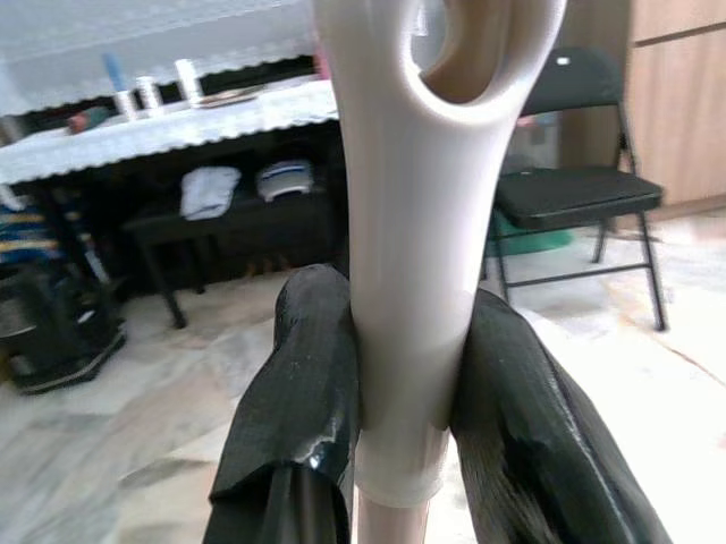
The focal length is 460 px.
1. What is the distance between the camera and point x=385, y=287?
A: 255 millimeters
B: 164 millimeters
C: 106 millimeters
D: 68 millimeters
D
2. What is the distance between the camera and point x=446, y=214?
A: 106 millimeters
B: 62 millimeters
B
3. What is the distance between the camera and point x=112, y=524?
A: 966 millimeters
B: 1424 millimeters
A
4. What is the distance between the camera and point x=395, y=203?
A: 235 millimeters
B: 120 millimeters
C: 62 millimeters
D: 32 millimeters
C
